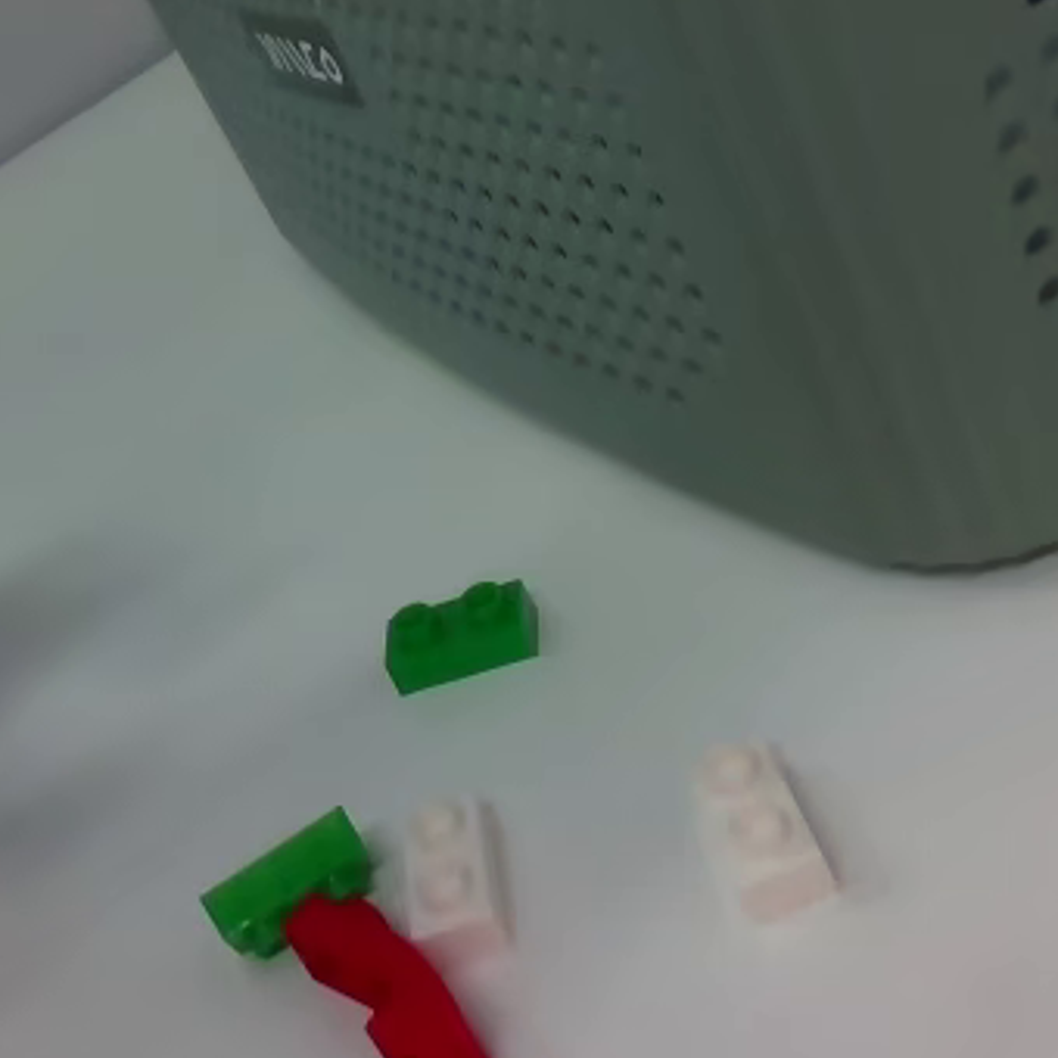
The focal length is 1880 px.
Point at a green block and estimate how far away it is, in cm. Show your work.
Location: (325, 857)
Endpoints: (222, 936), (362, 844)
Span in pixels = sqrt((362 - 222)^2 + (936 - 844)^2) = 168 px
Actual span ≈ 3.1 cm
Distance = focal length * actual span / span in pixels = 1880 * 3.1 / 168 = 34.7 cm
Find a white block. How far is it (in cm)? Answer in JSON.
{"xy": [773, 872], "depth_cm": 30.9}
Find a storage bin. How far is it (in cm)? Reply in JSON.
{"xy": [751, 38], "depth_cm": 28.9}
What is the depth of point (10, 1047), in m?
0.372
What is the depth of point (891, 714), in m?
0.338
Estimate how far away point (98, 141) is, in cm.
79.3
